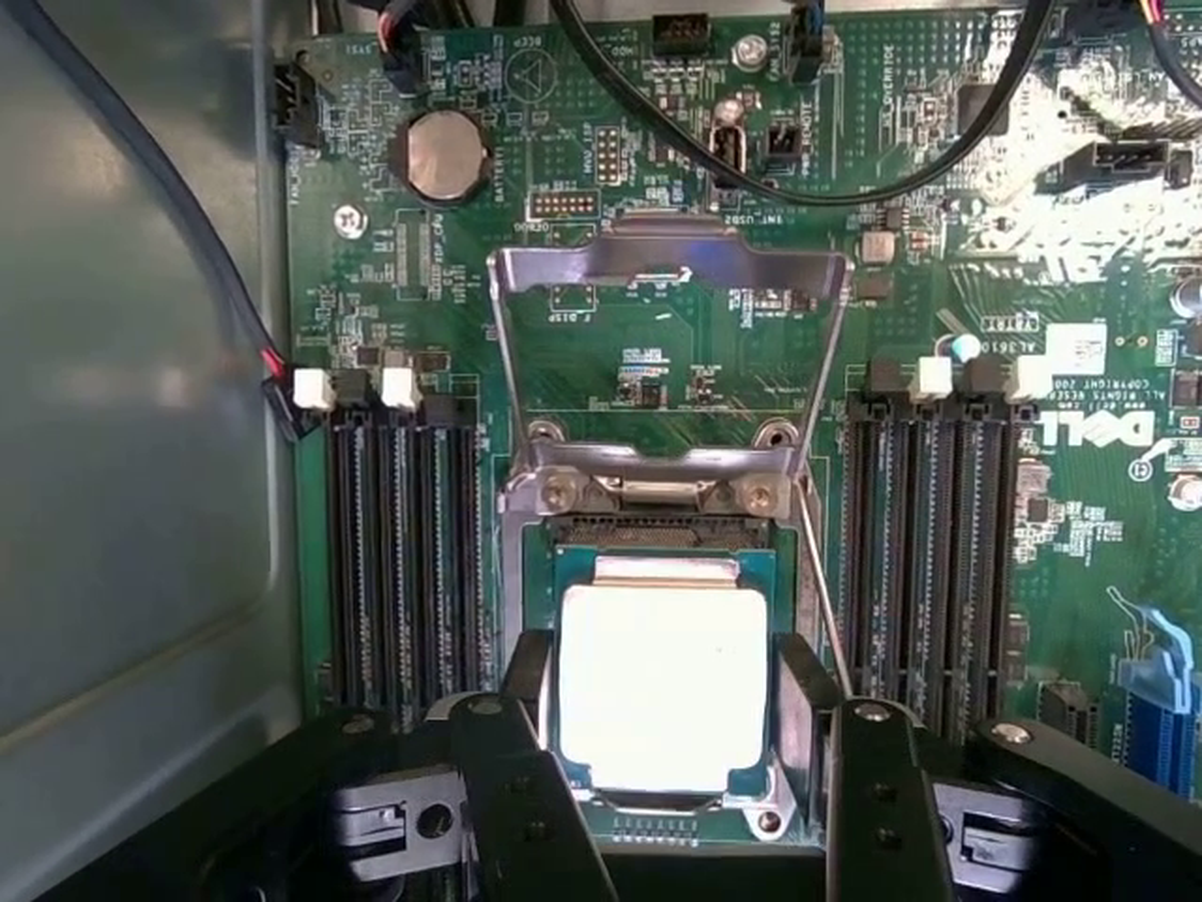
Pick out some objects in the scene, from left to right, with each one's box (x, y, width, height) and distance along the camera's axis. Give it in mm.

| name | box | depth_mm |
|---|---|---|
| black cable | [0, 0, 284, 363] | 128 |
| green motherboard | [287, 11, 915, 746] | 166 |
| black RAM slot | [327, 417, 54, 290] | 181 |
| black RAM slot | [376, 425, 37, 302] | 181 |
| black RAM slot | [406, 428, 37, 288] | 185 |
| black RAM slot | [432, 428, 30, 267] | 184 |
| black RAM slot | [443, 427, 40, 265] | 183 |
| metal CPU socket bracket | [488, 210, 365, 444] | 176 |
| black RAM slot | [843, 421, 36, 272] | 171 |
| black RAM slot | [877, 421, 36, 278] | 174 |
| black RAM slot | [909, 417, 45, 316] | 169 |
| black RAM slot | [943, 423, 39, 317] | 172 |
| black RAM slot | [963, 423, 42, 306] | 174 |
| black RAM slot | [971, 421, 47, 299] | 175 |

